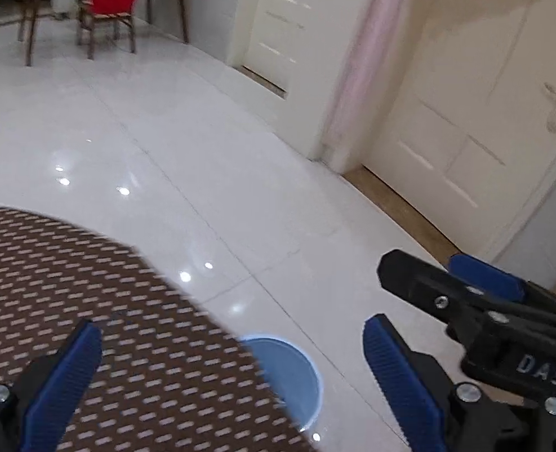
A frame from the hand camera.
measured distance point (12, 428) to the patterned table at pixel (127, 413) ... 0.5 feet
point (242, 263) to point (74, 52) dist ... 7.5 feet
point (296, 105) distance to camera ... 5.7 feet
